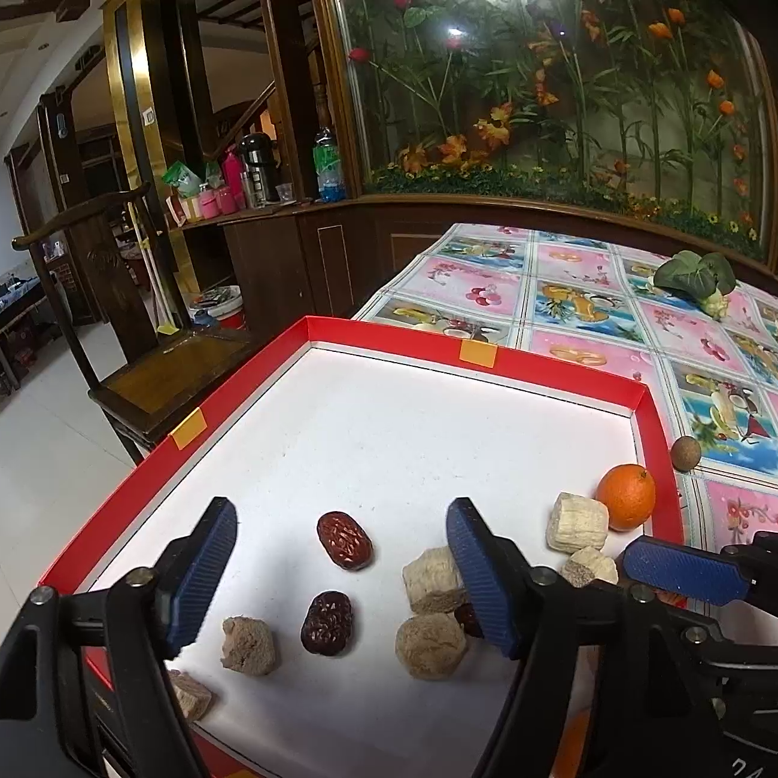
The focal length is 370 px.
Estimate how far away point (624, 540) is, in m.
0.133
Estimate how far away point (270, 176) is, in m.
1.494
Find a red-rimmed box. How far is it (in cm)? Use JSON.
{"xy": [121, 517], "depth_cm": 16.0}
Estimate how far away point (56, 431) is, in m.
1.639
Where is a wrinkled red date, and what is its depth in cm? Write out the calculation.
Pixel: (344, 538)
Opposite edges: (326, 552), (361, 528)
Size in the image = sqrt((361 - 326)**2 + (552 - 528)**2) = 42 px
Physical size ~ 1.7 cm
Depth = focal length * physical size / size in the image = 370 * 1.7 / 42 = 15.0 cm
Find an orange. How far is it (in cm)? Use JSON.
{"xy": [626, 490], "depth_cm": 12.8}
